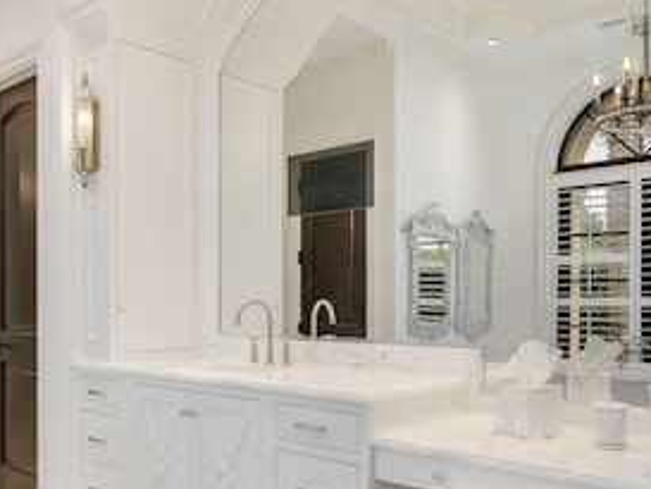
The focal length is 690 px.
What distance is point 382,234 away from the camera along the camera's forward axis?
9.68 ft

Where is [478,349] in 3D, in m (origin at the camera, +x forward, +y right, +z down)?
(2.65, 0.58, 0.41)

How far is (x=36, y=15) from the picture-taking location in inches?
152

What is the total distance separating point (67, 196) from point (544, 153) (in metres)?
2.33

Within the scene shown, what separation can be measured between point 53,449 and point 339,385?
71.0 inches

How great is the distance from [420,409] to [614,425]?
65cm

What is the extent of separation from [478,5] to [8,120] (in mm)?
2900

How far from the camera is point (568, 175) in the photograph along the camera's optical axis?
2.45 metres

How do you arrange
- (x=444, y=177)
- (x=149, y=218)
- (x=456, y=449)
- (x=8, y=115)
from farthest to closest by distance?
1. (x=8, y=115)
2. (x=149, y=218)
3. (x=444, y=177)
4. (x=456, y=449)

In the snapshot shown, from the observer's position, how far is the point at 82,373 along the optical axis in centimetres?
339

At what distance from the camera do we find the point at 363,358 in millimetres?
2989

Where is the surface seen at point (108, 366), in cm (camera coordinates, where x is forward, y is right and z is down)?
(322, -102, 58)

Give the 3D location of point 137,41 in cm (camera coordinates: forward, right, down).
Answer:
(350, -93, -99)

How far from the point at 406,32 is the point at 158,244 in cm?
156

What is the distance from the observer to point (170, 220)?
3567 mm

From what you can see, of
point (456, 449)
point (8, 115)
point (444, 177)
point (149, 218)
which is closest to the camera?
point (456, 449)

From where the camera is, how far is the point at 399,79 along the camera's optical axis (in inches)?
118

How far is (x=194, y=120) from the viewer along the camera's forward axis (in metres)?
3.69

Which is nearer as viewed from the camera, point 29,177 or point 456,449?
point 456,449

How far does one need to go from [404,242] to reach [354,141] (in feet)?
1.80

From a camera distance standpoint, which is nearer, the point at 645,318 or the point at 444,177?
the point at 645,318

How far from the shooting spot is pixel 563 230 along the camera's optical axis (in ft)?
8.02

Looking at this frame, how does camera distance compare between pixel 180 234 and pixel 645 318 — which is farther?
pixel 180 234
